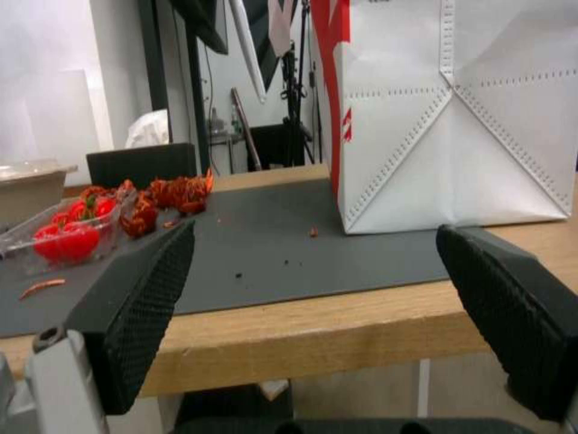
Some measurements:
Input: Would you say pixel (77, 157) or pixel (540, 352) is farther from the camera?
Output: pixel (77, 157)
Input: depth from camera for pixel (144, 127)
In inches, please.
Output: approx. 29.1 inches
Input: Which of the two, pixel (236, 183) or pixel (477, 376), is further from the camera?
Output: pixel (477, 376)
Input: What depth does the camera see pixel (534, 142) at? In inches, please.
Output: approx. 9.8 inches
